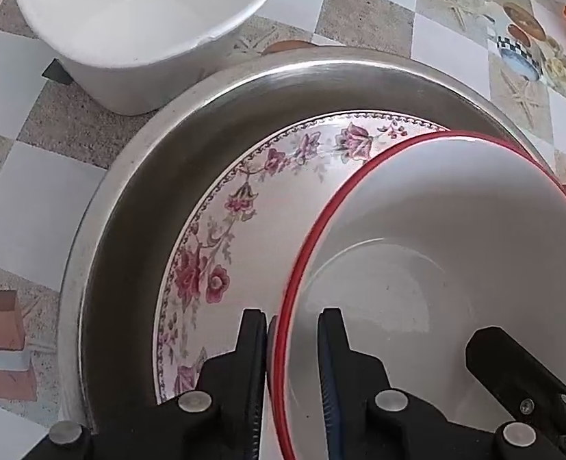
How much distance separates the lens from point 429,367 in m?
0.14

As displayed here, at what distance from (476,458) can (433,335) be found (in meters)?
0.08

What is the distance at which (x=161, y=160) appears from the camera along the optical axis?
5.16 inches

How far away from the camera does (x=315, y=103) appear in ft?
0.50

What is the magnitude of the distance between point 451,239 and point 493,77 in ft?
0.65

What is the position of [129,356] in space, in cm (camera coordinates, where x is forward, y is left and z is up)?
(11.3, 4.5, -3.7)

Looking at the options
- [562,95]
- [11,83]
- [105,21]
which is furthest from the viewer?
[562,95]

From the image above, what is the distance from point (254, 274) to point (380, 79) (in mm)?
95

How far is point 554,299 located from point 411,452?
91mm

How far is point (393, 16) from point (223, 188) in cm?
20.6

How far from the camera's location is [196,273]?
13.4 cm

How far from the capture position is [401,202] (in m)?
0.13

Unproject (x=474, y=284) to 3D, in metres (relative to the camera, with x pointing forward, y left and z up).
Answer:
(0.143, -0.071, -0.021)

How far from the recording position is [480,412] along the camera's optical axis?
0.14 metres

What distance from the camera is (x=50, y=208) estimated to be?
0.17 m

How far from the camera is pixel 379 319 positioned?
13.8 centimetres

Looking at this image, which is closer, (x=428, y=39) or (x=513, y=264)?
(x=513, y=264)

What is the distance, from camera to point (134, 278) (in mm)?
120

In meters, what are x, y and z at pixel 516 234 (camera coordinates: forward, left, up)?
(0.126, -0.078, -0.002)

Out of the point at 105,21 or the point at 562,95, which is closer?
the point at 105,21

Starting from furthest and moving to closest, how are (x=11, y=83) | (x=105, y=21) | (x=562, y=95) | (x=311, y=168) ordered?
(x=562, y=95), (x=105, y=21), (x=11, y=83), (x=311, y=168)

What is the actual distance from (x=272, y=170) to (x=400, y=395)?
0.09m

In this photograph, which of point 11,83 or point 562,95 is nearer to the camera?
point 11,83
